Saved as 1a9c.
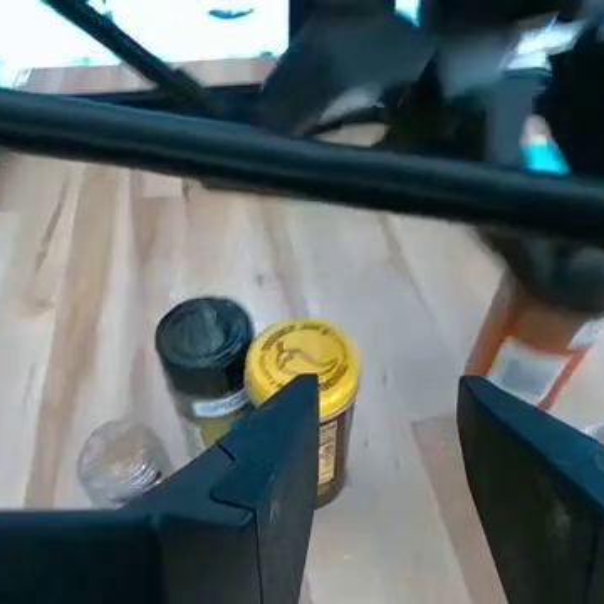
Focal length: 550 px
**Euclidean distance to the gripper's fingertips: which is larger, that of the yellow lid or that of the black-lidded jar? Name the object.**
black-lidded jar

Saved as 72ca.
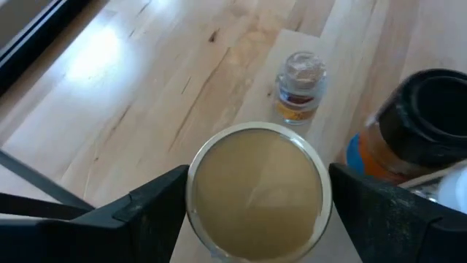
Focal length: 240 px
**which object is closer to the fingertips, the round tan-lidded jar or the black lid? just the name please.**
round tan-lidded jar

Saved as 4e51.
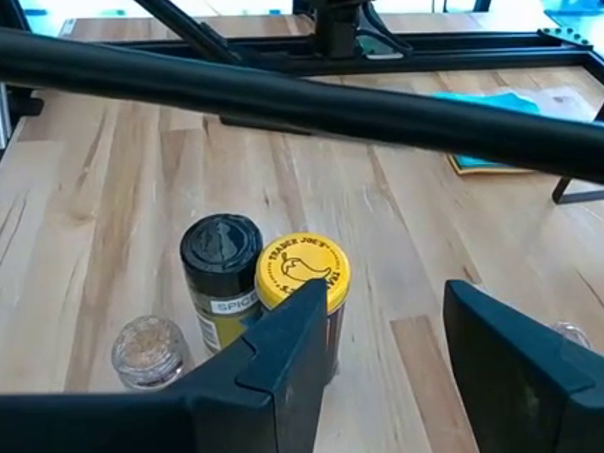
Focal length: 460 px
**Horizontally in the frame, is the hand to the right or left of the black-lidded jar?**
right

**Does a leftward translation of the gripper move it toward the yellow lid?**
Yes

